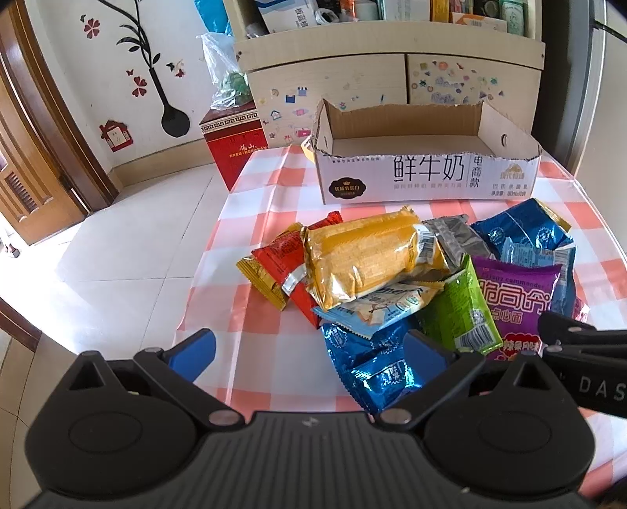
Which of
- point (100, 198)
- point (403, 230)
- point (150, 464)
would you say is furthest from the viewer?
point (100, 198)

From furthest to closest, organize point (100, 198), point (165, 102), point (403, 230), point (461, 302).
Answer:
point (100, 198) → point (165, 102) → point (403, 230) → point (461, 302)

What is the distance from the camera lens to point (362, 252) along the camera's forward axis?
0.717ft

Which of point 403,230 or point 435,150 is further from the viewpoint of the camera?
point 435,150

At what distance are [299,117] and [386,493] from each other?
0.53m

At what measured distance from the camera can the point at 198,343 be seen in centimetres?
11.5

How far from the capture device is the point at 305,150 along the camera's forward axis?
0.38m

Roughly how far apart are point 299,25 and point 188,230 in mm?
679

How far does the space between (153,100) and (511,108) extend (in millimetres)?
1140

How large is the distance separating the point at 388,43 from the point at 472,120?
0.19m

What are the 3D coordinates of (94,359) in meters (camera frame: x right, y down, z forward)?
(-0.070, 0.031, 0.072)

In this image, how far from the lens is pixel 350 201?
1.123ft

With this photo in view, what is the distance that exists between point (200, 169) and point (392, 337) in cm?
111.6

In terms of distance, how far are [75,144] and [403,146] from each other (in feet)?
4.23

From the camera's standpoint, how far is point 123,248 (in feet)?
2.89

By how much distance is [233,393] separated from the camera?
0.761 ft

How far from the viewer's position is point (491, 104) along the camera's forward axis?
0.39 meters

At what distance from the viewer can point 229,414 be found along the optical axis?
0.06m

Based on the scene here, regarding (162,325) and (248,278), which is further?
(162,325)

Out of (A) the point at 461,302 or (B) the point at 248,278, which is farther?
(B) the point at 248,278

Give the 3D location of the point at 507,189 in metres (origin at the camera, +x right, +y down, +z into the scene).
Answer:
(0.243, -0.091, 0.292)

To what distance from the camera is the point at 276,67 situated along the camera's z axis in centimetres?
39.8

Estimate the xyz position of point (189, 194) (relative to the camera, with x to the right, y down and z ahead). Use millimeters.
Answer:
(-442, -250, 985)
